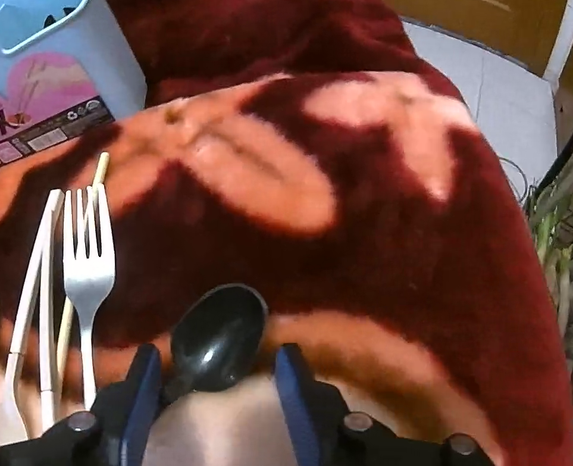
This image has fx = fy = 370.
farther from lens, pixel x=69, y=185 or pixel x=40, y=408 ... Pixel x=69, y=185.
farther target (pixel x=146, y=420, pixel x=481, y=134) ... Pixel x=481, y=134.
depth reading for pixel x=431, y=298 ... 127 mm.
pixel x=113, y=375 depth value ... 120 mm.
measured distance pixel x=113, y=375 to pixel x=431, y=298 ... 124 mm.
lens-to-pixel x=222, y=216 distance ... 150 mm.
